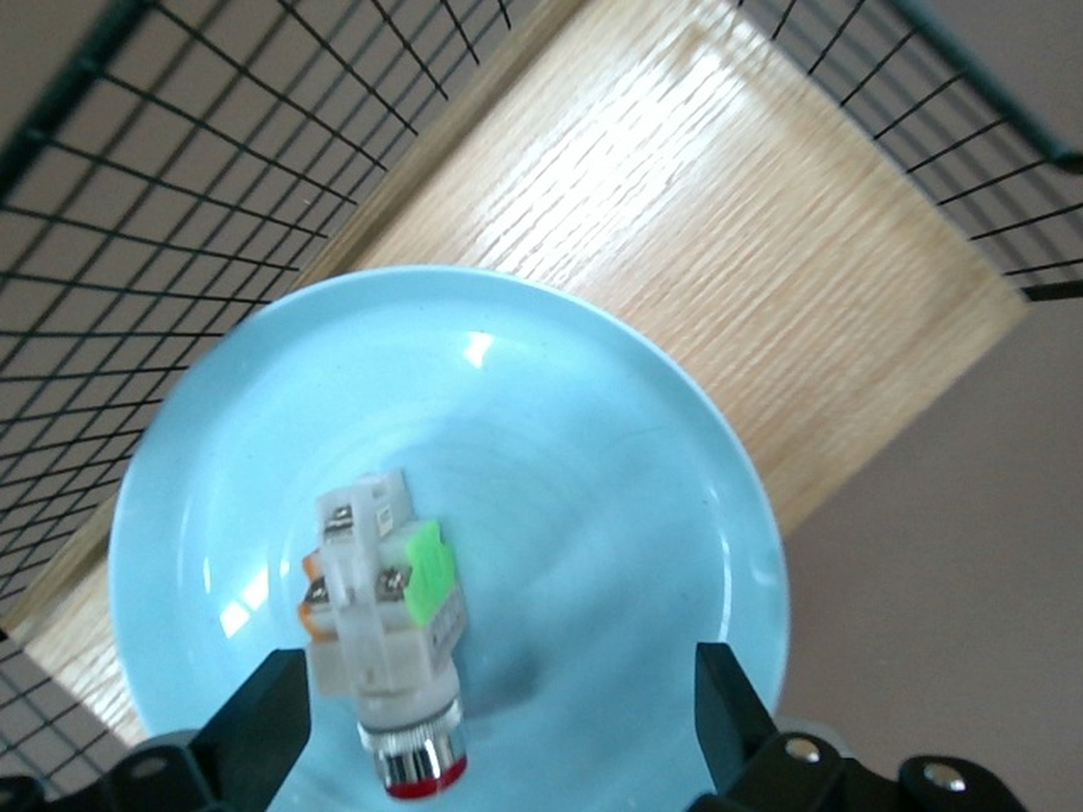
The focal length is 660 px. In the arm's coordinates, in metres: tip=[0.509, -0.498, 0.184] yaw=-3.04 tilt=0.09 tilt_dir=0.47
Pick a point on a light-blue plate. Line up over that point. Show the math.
Light-blue plate: pixel (576, 457)
Going straight down, the gripper lands at: (517, 622)
Offset right in the picture: about 0.018 m
Offset up in the picture: about 0.047 m
Picture right, in the arm's axes = (cos(yaw), sin(yaw)) = (cos(-3.04), sin(-3.04)) = (-0.995, -0.101)
Picture up, in the arm's axes = (-sin(yaw), cos(yaw)) = (0.101, -0.995)
Move = offset right * picture right + offset up * picture up = 0.018 * (-0.995, -0.101) + 0.047 * (0.101, -0.995) = (-0.013, -0.049) m
Goal = tip + move = (0.509, -0.498) + (-0.013, -0.049) = (0.496, -0.547) m
Length of the move = sqrt((-0.013)^2 + (-0.049)^2) = 0.051 m
Already lined up (within 0.02 m)? 0.051 >= 0.02, so no
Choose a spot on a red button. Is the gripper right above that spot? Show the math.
Red button: pixel (391, 635)
Going straight down, the gripper lands at: (517, 622)
Offset right in the picture: about -0.029 m
Offset up in the picture: about 0.006 m
Picture right, in the arm's axes = (cos(yaw), sin(yaw)) = (cos(-3.04), sin(-3.04)) = (-0.995, -0.101)
Picture up, in the arm's axes = (-sin(yaw), cos(yaw)) = (0.101, -0.995)
Move = offset right * picture right + offset up * picture up = -0.029 * (-0.995, -0.101) + 0.006 * (0.101, -0.995) = (0.029, -0.003) m
Goal = tip + move = (0.509, -0.498) + (0.029, -0.003) = (0.538, -0.501) m
Length of the move = sqrt(0.029^2 + (-0.003)^2) = 0.029 m
Lined up (within 0.02 m)? 0.029 >= 0.02, so no
